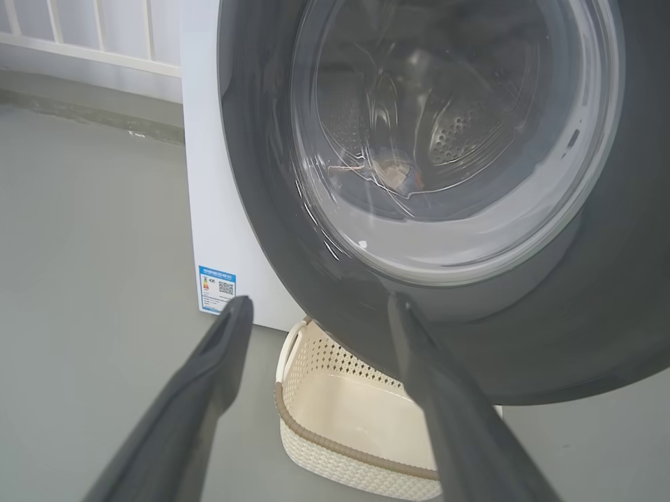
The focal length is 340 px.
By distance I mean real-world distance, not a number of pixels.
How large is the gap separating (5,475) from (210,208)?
0.417 m

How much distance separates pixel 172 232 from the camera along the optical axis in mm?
795

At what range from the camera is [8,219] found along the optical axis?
0.723m

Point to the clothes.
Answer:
[398,174]

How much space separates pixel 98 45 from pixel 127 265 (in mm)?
850

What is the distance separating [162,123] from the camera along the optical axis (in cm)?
104.9

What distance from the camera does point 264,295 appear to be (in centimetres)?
57.6

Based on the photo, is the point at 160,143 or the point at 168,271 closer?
the point at 168,271

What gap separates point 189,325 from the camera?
61.7 centimetres

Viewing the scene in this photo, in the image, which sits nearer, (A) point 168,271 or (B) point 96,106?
(A) point 168,271

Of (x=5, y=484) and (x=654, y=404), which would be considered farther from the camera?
(x=654, y=404)

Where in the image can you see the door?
(652, 208)

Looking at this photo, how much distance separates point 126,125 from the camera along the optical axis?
1.086 metres

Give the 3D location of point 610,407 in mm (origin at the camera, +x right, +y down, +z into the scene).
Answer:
(525, 299, 635)

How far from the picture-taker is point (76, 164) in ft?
3.044

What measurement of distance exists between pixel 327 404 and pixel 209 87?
0.495 m

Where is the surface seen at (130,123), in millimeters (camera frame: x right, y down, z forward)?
(-668, -416, 1069)

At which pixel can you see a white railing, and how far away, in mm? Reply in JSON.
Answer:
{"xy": [58, 35], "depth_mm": 1032}

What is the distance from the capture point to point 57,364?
20.05 inches

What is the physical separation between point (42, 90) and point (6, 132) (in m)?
0.188
